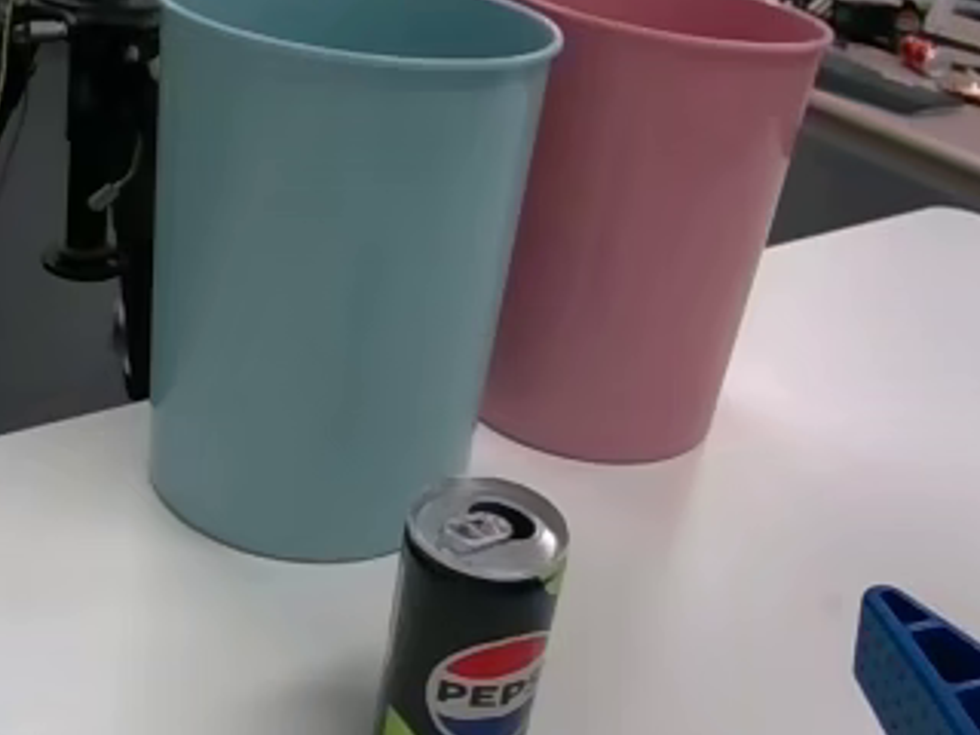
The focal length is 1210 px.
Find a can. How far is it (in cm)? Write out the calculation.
Position in the image: (470, 647)
Opposite edges: (390, 632), (543, 663)
Apparent span = √((543 − 390)² + (663 − 632)²) = 156 px
Real span ≈ 5.0 cm
Distance = focal length × real span ÷ apparent span = 1210 × 5.0 ÷ 156 = 38.8 cm
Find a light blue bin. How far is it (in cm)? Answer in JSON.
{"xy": [332, 249], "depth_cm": 44.9}
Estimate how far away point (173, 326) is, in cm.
49.7
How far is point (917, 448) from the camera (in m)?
0.68
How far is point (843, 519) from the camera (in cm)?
60.1
